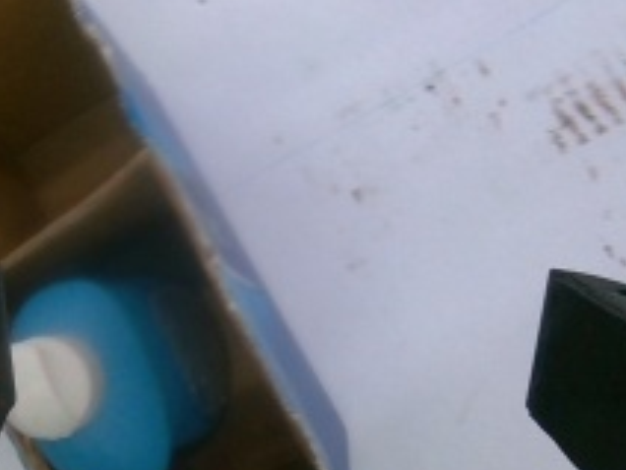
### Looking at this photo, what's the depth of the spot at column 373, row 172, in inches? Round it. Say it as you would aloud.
fifteen inches

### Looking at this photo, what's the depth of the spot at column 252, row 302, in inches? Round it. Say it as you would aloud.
eleven inches

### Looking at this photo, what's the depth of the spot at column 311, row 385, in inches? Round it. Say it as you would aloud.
thirteen inches

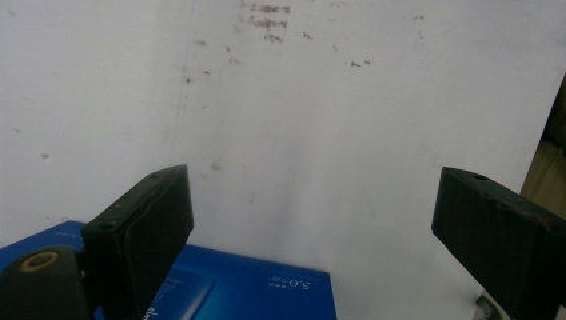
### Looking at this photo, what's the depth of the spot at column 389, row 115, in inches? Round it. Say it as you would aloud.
nine inches

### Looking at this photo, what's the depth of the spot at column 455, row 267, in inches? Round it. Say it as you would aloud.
ten inches

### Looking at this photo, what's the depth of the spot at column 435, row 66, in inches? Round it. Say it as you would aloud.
nine inches

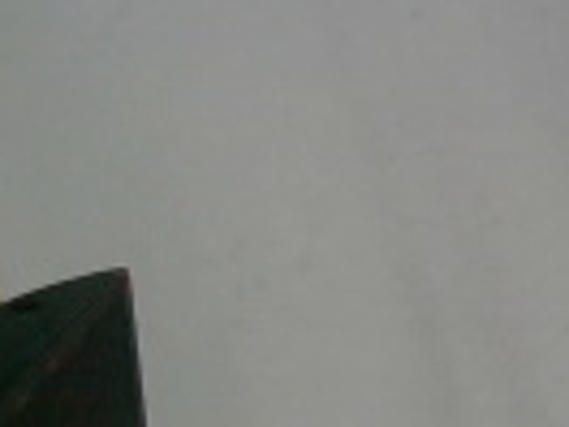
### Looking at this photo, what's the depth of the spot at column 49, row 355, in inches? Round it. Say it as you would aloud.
three inches

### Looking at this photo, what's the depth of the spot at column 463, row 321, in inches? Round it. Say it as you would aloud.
eleven inches

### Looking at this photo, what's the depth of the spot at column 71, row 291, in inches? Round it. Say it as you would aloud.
four inches

